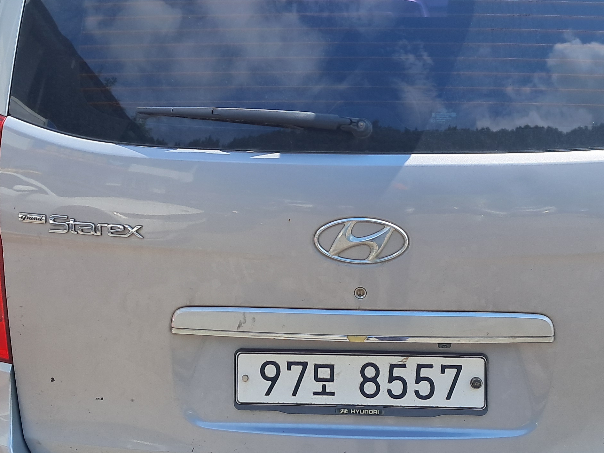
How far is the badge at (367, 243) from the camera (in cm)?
208.0
